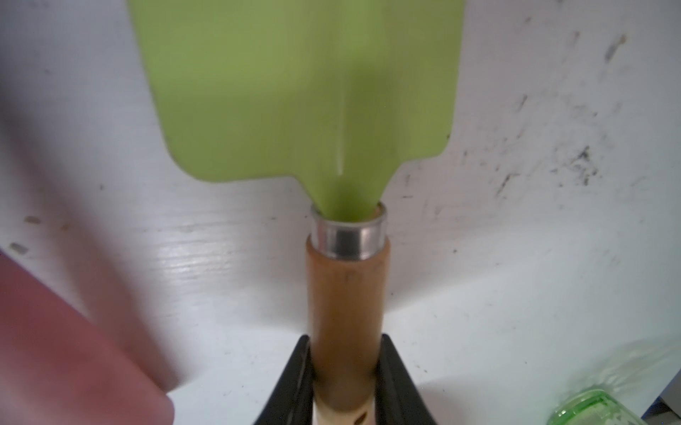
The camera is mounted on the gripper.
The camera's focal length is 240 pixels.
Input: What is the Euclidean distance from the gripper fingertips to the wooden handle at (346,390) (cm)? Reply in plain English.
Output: Right now, the wooden handle at (346,390) is 2 cm from the gripper tips.
